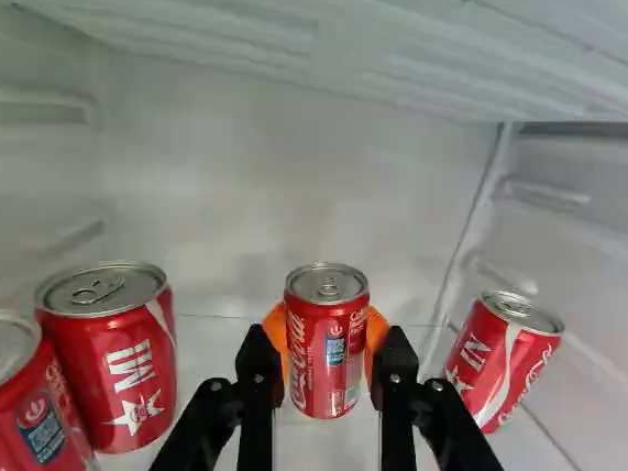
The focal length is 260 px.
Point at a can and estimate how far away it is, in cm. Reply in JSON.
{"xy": [105, 311], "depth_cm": 11.6}
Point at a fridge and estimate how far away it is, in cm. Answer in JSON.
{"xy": [454, 146], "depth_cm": 26.0}
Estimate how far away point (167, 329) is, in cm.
14.4
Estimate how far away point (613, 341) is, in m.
0.18
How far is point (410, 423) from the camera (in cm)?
10.5
